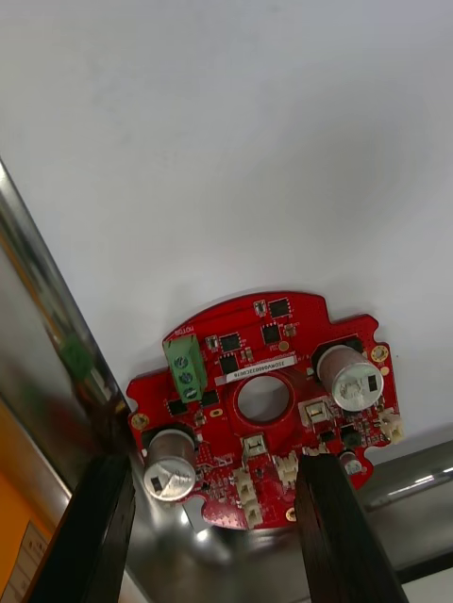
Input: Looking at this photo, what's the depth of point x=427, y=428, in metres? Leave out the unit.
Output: 0.15
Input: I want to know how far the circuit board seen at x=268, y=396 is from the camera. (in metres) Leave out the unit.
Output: 0.13
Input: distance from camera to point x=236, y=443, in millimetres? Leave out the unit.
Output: 129
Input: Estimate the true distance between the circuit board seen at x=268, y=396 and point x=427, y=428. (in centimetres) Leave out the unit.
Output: 7
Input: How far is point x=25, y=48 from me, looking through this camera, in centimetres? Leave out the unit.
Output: 9
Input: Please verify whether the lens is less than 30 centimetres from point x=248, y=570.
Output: yes
